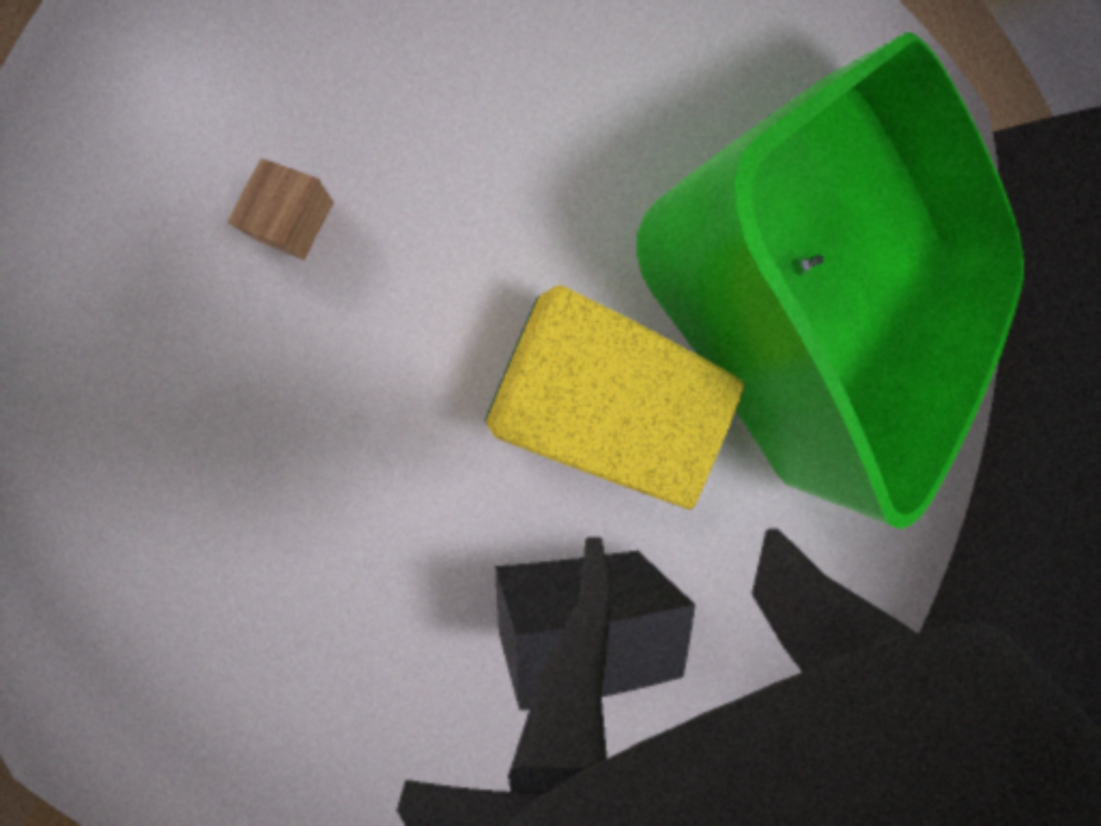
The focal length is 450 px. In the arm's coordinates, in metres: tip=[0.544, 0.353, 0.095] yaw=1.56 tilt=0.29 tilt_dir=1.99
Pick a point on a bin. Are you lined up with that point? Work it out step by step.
Bin: at (874, 287)
Where the gripper would land: (562, 465)
Offset right in the image ~ 0.225 m
Offset up in the image ~ 0.107 m
Image right, in the arm's axes = (cos(yaw), sin(yaw)) = (cos(1.56), sin(1.56)) = (0.011, 1.000)
Image up, in the arm's axes = (-sin(yaw), cos(yaw)) = (-1.000, 0.011)
Move = offset right * image right + offset up * image up = 0.225 * (0.011, 1.000) + 0.107 * (-1.000, 0.011) = (-0.105, 0.226) m
New position = tip + move = (0.544, 0.353) + (-0.105, 0.226) = (0.439, 0.579) m
Distance to move = sqrt((-0.105)**2 + 0.226**2) = 0.249 m
Lined up (within 0.02 m)? 0.249 >= 0.02, so no
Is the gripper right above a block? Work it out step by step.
Block: at (635, 627)
Where the gripper would land: (562, 465)
Offset right in the image ~ 0.014 m
Offset up in the image ~ -0.054 m
Image right, in the arm's axes = (cos(yaw), sin(yaw)) = (cos(1.56), sin(1.56)) = (0.011, 1.000)
Image up, in the arm's axes = (-sin(yaw), cos(yaw)) = (-1.000, 0.011)
Move = offset right * image right + offset up * image up = 0.014 * (0.011, 1.000) + (-0.054) * (-1.000, 0.011) = (0.054, 0.013) m
New position = tip + move = (0.544, 0.353) + (0.054, 0.013) = (0.598, 0.366) m
Distance to move = sqrt(0.054**2 + 0.013**2) = 0.056 m
Lined up (within 0.02 m)? 0.056 >= 0.02, so no
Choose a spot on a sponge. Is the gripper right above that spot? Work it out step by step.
Sponge: at (613, 399)
Where the gripper would land: (562, 465)
Offset right in the image ~ 0.012 m
Offset up in the image ~ 0.035 m
Image right, in the arm's axes = (cos(yaw), sin(yaw)) = (cos(1.56), sin(1.56)) = (0.011, 1.000)
Image up, in the arm's axes = (-sin(yaw), cos(yaw)) = (-1.000, 0.011)
Move = offset right * image right + offset up * image up = 0.012 * (0.011, 1.000) + 0.035 * (-1.000, 0.011) = (-0.035, 0.012) m
New position = tip + move = (0.544, 0.353) + (-0.035, 0.012) = (0.509, 0.365) m
Distance to move = sqrt((-0.035)**2 + 0.012**2) = 0.037 m
Lined up (within 0.02 m)? 0.037 >= 0.02, so no
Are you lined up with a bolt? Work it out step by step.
Bolt: at (803, 265)
Where the gripper would land: (562, 465)
Offset right in the image ~ 0.140 m
Offset up in the image ~ 0.109 m
Image right, in the arm's axes = (cos(yaw), sin(yaw)) = (cos(1.56), sin(1.56)) = (0.011, 1.000)
Image up, in the arm's axes = (-sin(yaw), cos(yaw)) = (-1.000, 0.011)
Move = offset right * image right + offset up * image up = 0.140 * (0.011, 1.000) + 0.109 * (-1.000, 0.011) = (-0.107, 0.141) m
New position = tip + move = (0.544, 0.353) + (-0.107, 0.141) = (0.437, 0.494) m
Distance to move = sqrt((-0.107)**2 + 0.141**2) = 0.177 m
Lined up (within 0.02 m)? 0.177 >= 0.02, so no
